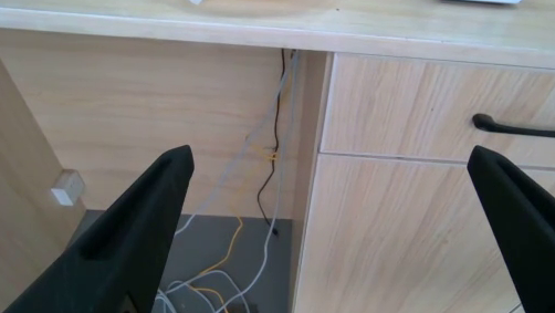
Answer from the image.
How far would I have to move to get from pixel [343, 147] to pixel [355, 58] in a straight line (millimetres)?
Straight line: 117mm.
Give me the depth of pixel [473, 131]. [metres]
Maybe 0.393m.
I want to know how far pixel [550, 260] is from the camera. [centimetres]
Roughly 8.2cm.
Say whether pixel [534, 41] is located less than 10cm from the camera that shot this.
no
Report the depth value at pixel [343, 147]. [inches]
Approximately 16.5in.
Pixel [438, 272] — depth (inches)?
It's roughly 24.5in from the lens.
